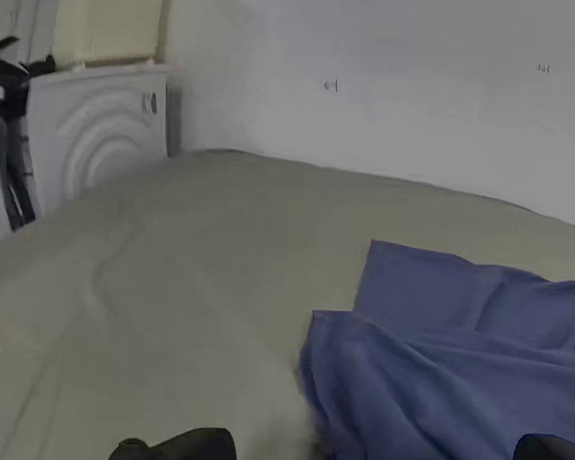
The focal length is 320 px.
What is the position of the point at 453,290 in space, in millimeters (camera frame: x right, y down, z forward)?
(183, 64, 309)

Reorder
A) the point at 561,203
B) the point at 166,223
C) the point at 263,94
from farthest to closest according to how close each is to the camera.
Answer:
1. the point at 263,94
2. the point at 561,203
3. the point at 166,223

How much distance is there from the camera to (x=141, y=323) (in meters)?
0.29

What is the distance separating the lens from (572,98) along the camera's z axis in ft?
2.12

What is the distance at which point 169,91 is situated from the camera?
1.24 metres

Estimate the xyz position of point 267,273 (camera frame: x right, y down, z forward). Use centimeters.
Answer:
(-2.4, 4.9, 36.6)

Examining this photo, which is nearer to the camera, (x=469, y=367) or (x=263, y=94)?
(x=469, y=367)

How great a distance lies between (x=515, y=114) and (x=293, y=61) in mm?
729

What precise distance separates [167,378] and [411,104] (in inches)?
37.69

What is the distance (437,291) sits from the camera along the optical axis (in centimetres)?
31.0

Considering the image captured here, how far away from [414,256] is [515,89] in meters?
0.78

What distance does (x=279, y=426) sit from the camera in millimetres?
182

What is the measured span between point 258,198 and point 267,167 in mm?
309

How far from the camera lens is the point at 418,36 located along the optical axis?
813 mm

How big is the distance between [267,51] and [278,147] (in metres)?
0.35

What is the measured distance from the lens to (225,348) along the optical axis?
0.26 metres

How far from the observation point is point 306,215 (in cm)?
54.2

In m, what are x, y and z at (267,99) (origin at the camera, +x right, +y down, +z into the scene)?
(-0.091, -0.460, 1.082)

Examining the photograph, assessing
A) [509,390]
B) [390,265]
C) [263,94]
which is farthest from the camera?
[263,94]

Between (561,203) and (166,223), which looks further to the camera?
(561,203)

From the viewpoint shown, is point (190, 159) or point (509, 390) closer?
point (509, 390)

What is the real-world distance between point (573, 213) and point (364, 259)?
35.10 inches

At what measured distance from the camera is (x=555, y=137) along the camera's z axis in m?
0.71
